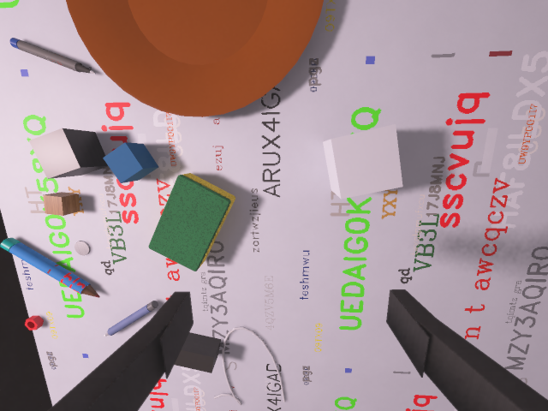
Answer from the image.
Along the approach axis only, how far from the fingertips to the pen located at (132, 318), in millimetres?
Around 146 mm to go.
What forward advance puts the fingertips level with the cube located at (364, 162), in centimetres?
Something like 9.3 cm.
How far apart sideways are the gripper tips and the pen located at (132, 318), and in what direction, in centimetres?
18.6 cm to the left.
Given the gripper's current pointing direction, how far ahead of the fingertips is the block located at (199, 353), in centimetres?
Around 12.3 cm to go.
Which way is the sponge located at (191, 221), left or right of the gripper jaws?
Confirmed: left.
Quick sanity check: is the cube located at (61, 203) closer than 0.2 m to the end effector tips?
nope
